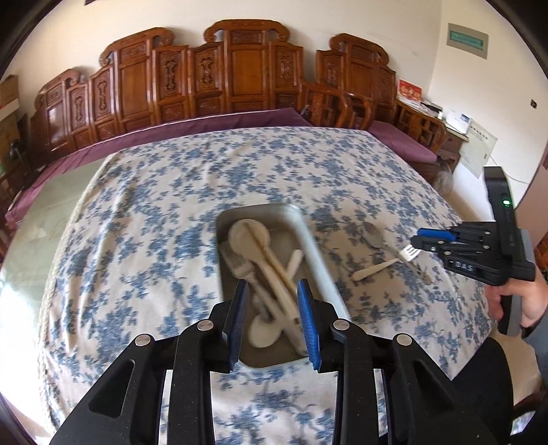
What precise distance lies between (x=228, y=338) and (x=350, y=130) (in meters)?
0.848

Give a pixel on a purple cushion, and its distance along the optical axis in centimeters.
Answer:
(205, 126), 94.3 centimeters

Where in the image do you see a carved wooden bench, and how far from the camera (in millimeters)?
(239, 75), 993 millimeters

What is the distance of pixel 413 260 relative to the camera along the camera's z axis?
1.039ft

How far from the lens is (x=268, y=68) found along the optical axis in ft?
3.285

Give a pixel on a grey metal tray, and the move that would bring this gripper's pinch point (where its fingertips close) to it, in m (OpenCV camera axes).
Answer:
(318, 257), offset (0.055, -0.005, 0.122)

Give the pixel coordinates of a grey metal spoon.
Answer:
[373,236]

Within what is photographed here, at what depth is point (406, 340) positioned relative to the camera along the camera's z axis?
6.1 cm

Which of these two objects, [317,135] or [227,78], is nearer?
[317,135]

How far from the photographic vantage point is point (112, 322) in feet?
0.686

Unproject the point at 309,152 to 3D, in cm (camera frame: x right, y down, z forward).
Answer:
(9.9, -22.1, 54.3)

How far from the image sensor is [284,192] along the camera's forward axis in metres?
0.412

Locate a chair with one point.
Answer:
(336,106)

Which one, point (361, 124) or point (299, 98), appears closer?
point (361, 124)

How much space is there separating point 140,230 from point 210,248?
145mm

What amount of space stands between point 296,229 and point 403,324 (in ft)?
0.723

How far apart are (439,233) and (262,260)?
247mm

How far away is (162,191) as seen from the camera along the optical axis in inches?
15.68

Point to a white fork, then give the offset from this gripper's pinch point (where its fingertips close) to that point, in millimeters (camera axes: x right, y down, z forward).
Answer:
[380, 265], offset (172, 17, 174)

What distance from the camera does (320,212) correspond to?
380mm

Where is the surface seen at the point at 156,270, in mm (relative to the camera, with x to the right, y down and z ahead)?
(-174, 55, 275)

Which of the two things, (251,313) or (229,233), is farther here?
(229,233)

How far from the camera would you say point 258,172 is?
0.456 m
